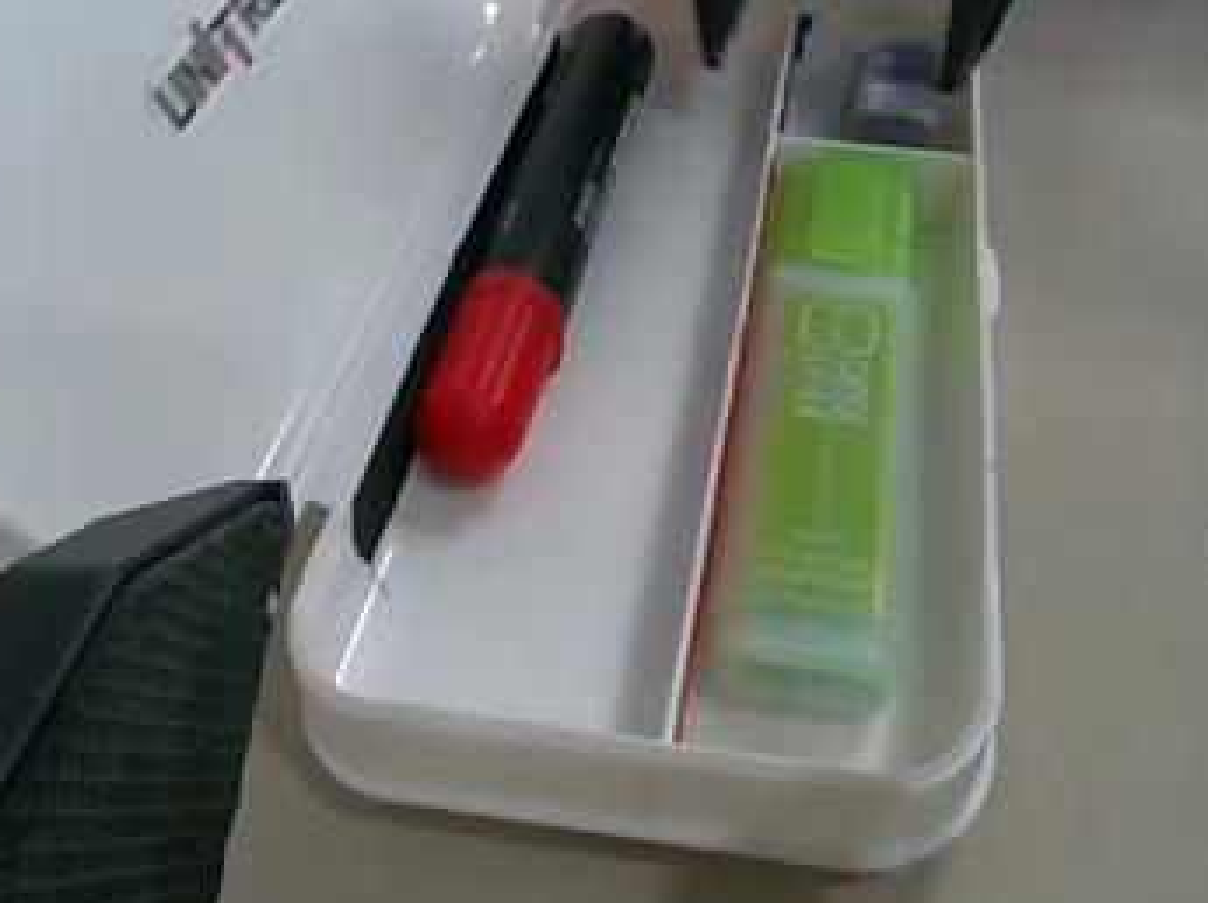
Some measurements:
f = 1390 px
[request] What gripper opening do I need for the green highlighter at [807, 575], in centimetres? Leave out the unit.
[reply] 2.5
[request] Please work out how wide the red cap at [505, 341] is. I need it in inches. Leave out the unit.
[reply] 0.6
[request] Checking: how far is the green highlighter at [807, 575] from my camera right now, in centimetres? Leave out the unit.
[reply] 17.9
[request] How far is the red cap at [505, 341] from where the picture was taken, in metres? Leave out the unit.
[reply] 0.208
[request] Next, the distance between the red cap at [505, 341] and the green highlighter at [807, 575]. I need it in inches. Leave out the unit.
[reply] 2.4
